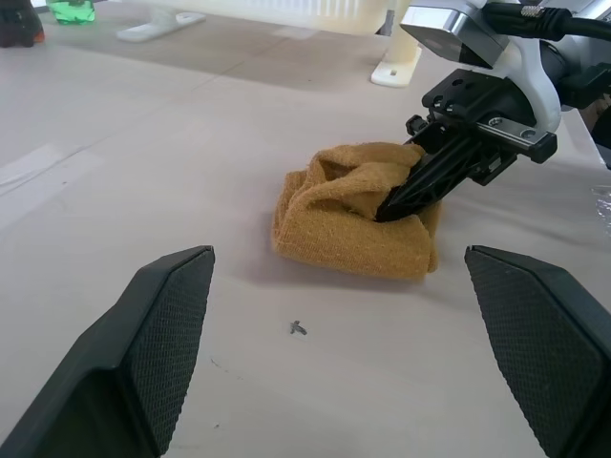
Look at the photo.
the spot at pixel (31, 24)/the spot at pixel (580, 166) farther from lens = the spot at pixel (31, 24)
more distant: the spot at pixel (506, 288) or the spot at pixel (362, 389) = the spot at pixel (362, 389)
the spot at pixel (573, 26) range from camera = 6 inches
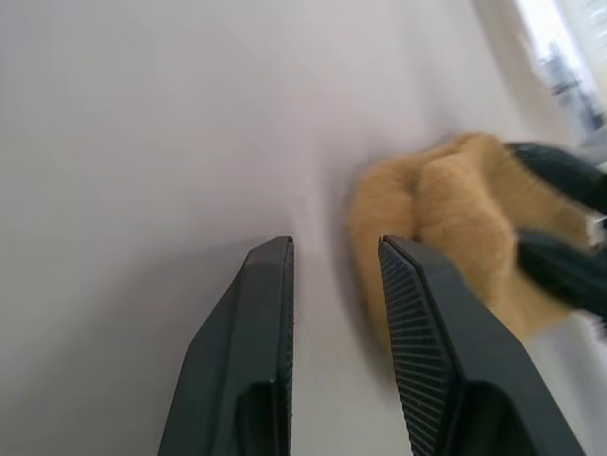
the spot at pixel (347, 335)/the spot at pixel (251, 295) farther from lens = the spot at pixel (347, 335)
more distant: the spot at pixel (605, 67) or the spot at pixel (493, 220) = the spot at pixel (605, 67)
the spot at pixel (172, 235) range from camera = 3 inches
